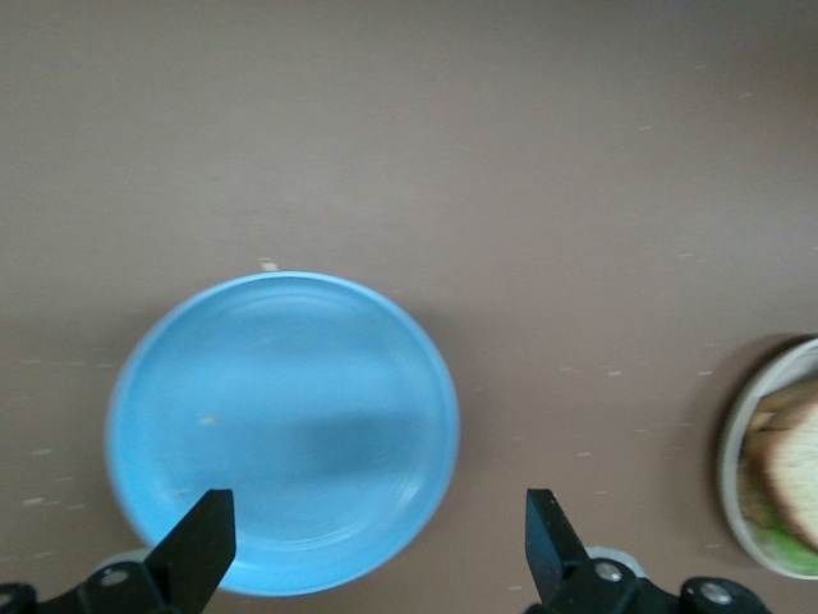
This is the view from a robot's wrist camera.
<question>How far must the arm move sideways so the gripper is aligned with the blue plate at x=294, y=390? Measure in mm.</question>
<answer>64 mm left.</answer>
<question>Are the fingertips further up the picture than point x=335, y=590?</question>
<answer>Yes.</answer>
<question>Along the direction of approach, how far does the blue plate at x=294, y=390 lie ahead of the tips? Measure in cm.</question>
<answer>Approx. 14.4 cm.</answer>
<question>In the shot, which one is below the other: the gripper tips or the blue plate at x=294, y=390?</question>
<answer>The gripper tips.</answer>
